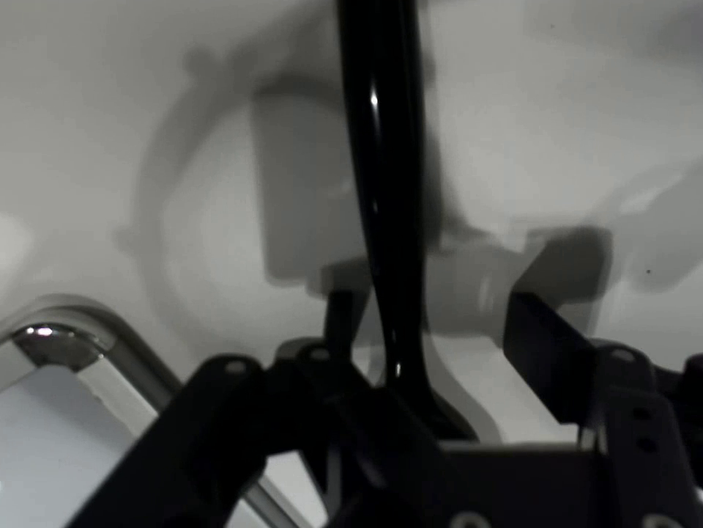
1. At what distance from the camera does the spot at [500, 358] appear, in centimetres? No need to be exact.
18 centimetres
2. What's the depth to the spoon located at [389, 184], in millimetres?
144 millimetres
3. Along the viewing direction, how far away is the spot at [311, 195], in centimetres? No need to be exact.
16 centimetres
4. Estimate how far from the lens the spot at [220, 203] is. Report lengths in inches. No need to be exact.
6 inches
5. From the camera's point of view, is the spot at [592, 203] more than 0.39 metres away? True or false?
False
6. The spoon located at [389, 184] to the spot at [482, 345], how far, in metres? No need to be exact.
0.07 metres
